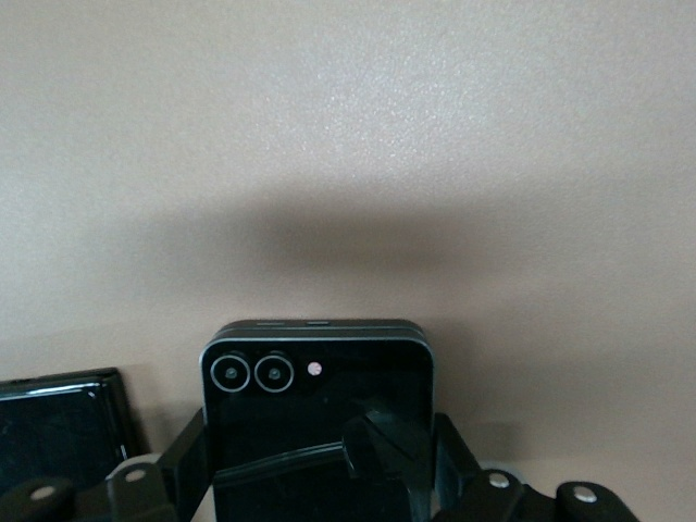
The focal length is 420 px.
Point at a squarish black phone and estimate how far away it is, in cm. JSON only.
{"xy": [318, 407], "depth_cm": 12.7}
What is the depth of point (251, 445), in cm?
12.9
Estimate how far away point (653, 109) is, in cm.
11.6
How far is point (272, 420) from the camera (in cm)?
12.8
